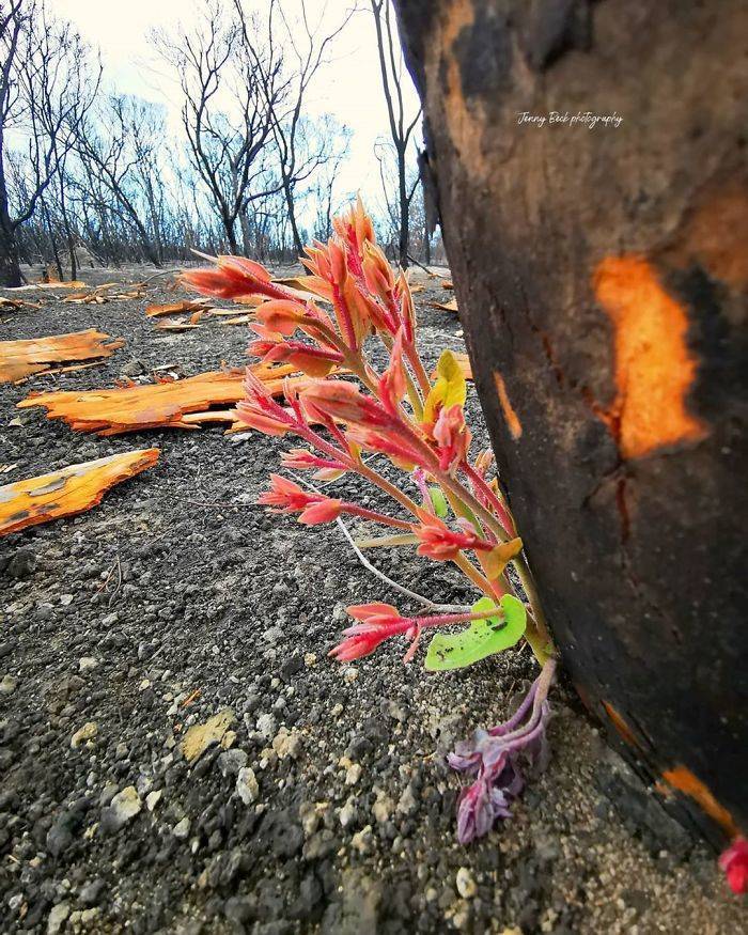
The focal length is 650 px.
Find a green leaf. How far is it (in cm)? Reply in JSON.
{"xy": [479, 636], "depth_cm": 25.6}
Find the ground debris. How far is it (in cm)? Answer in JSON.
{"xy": [155, 401], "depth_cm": 74.8}
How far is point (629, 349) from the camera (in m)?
0.16
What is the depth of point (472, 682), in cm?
29.3
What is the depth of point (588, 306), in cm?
16.4
